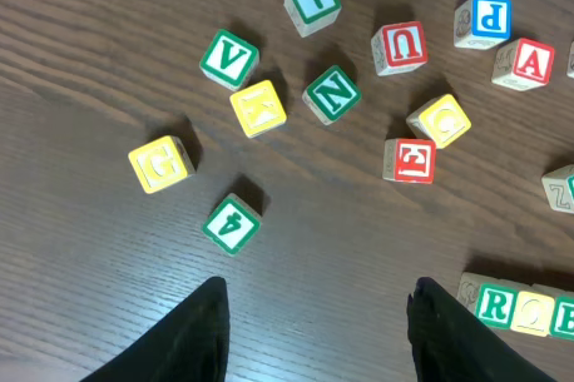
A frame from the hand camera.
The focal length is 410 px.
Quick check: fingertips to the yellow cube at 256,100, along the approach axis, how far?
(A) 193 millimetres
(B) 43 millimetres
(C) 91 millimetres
(A)
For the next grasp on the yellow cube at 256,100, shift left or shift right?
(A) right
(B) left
(B)
